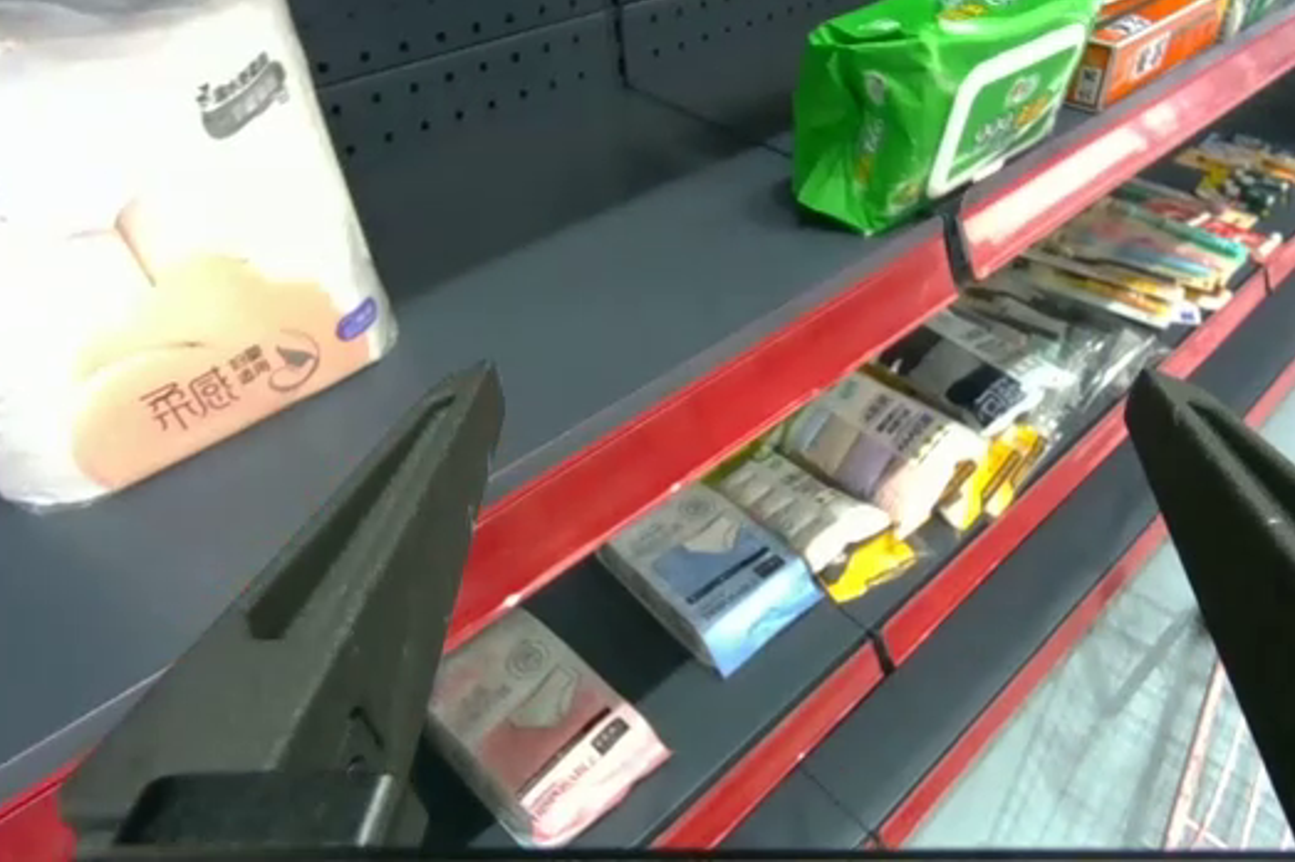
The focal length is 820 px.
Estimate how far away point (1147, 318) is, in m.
1.01
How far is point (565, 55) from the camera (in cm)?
57.3
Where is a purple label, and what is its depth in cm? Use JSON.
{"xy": [350, 328], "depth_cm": 34.4}
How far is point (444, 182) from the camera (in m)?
0.50
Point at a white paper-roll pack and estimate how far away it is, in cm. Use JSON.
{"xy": [179, 300], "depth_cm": 29.2}
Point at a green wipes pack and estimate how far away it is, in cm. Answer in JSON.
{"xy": [939, 70], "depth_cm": 36.1}
